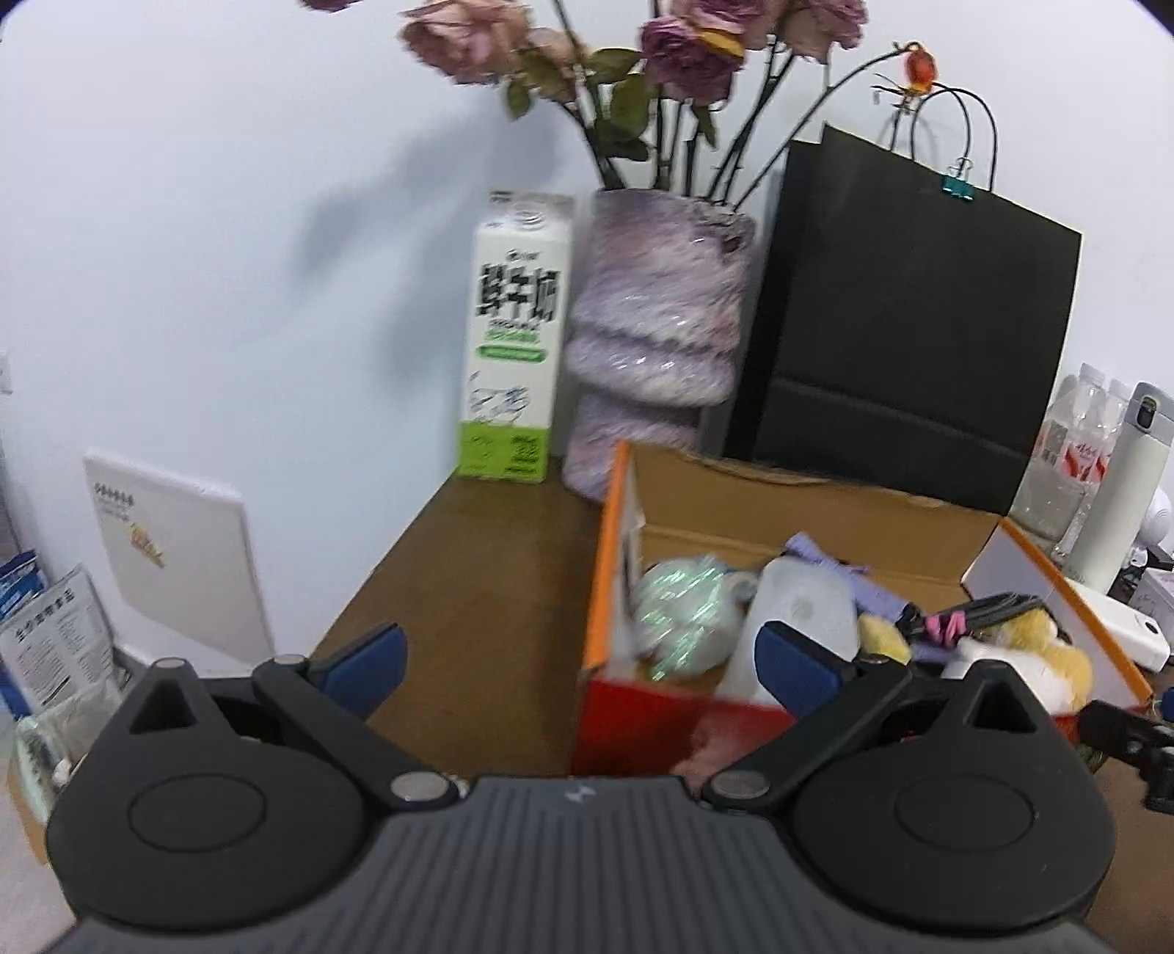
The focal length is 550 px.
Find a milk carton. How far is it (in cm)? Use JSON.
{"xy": [523, 236], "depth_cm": 37.4}
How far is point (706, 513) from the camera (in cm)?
39.3
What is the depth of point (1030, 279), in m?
0.304
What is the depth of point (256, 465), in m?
0.621
